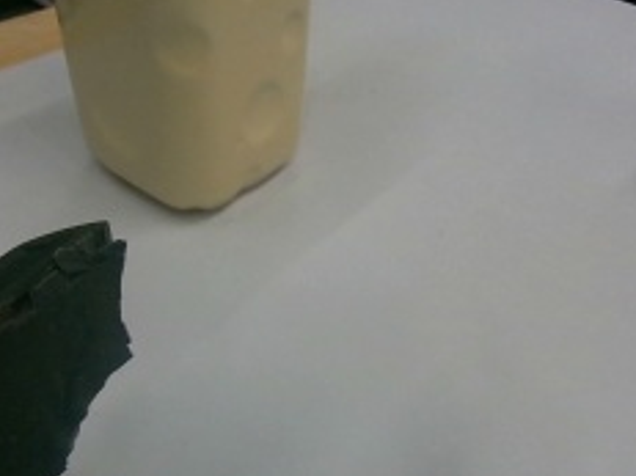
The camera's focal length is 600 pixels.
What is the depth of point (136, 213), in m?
0.27
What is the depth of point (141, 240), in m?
0.26
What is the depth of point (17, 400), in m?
0.07
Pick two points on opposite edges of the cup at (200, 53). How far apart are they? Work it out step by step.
True span ~ 9.9 cm
Edges: (64, 53), (306, 53)
Span in pixels = 306 - 64 = 242 px
